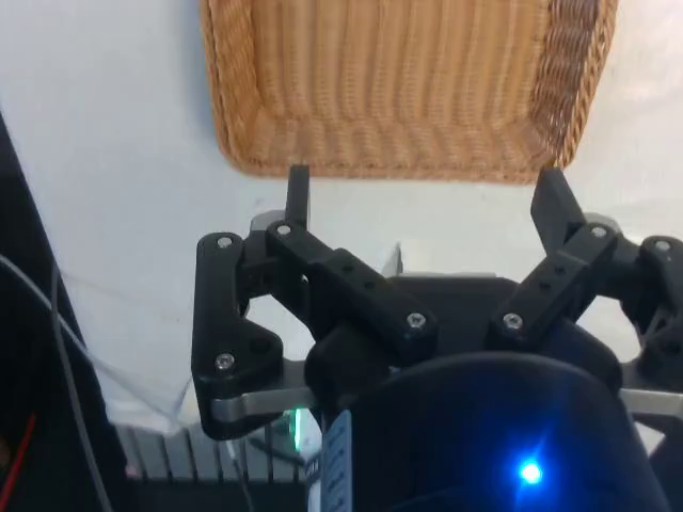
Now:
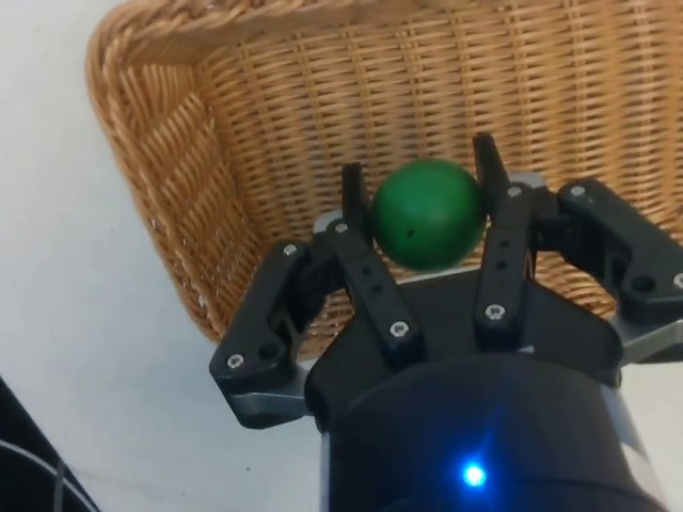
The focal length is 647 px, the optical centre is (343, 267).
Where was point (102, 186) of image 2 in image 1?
[154, 37]
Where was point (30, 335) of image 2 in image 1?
[59, 142]
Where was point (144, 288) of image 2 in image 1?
[161, 118]
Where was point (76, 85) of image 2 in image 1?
out of view
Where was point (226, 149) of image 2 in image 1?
[254, 29]
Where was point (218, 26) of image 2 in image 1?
out of view
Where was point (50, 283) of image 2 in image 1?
[90, 103]
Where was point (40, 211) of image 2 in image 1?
[100, 47]
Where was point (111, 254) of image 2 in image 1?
[144, 89]
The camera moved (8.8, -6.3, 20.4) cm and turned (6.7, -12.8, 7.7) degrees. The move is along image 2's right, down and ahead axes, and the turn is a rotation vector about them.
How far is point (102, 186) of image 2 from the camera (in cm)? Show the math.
Same point in image 1: (154, 37)
Lens distortion: small
With the camera's turn undone = (154, 37) rotated by (-6.7, 12.8, -7.7) degrees = (285, 143)
Shift in x = 285 - 102 = 183 px
Pixels from centre = 285 - 343 = -58 px
Depth = (focal length * move right - pixels from centre * move ahead) / shift = (647 * 8.8 - (-58) * 20.4) / 183 = (5693.6 - (-1183.2)) / 183 = 6876.8 / 183 = 37.6 cm
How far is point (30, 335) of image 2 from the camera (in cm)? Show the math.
Same point in image 1: (59, 142)
Lens distortion: small
With the camera's turn undone = (59, 142) rotated by (-6.7, 12.8, -7.7) degrees = (213, 252)
Shift in x = 213 - 30 = 183 px
Pixels from centre = 213 - 343 = -130 px
Depth = (focal length * move right - pixels from centre * move ahead) / shift = (647 * 8.8 - (-130) * 20.4) / 183 = (5693.6 - (-2652)) / 183 = 8345.6 / 183 = 45.6 cm
